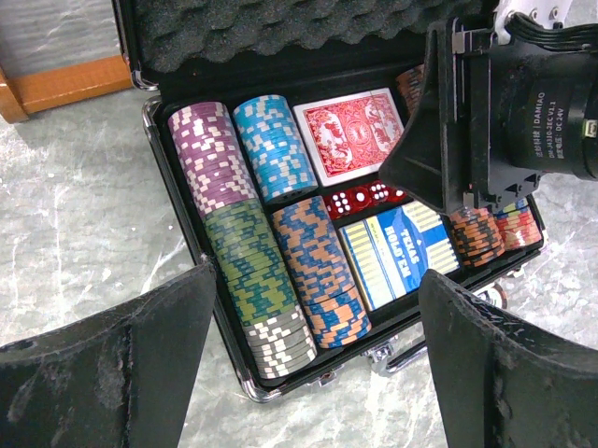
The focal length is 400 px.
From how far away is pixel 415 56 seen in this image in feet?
1.091

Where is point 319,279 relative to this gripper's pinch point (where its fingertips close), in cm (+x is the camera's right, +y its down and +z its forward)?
(0.7, 1.8, 11.7)

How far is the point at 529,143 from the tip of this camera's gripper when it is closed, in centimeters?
12.1

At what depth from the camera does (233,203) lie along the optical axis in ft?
0.831

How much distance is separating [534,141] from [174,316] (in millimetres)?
170

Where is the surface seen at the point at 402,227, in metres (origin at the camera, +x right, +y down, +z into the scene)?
(0.082, 0.003, 0.313)

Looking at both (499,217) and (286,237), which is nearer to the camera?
(286,237)

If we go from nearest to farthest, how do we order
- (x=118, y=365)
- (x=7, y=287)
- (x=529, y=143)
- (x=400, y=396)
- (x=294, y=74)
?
(x=118, y=365) < (x=529, y=143) < (x=7, y=287) < (x=294, y=74) < (x=400, y=396)

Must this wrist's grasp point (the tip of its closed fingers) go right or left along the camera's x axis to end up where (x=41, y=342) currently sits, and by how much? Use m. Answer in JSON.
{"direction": "left", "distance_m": 0.056}

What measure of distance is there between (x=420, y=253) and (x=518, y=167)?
12.5 centimetres

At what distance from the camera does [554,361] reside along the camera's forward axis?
0.203 ft

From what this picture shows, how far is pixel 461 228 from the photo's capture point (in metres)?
0.322

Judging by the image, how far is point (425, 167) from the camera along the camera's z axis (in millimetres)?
239

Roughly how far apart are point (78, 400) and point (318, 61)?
27.7 cm

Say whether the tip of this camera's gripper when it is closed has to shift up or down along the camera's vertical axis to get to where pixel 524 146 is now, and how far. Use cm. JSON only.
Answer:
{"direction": "up", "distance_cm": 5.6}

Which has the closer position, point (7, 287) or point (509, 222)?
point (7, 287)

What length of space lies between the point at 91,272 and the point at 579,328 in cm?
45.0

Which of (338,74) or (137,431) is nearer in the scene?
(137,431)

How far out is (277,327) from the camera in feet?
0.818

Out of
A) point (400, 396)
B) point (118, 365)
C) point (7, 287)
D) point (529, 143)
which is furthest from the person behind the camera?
point (400, 396)

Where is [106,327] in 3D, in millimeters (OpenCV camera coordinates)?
(-42, 22, 91)

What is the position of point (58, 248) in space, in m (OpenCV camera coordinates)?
(-0.150, 0.015, 0.263)

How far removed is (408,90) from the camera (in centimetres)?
32.9

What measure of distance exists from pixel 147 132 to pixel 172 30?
0.064m

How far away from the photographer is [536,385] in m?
0.060

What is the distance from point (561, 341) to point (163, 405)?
97 millimetres

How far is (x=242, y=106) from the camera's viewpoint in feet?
0.906
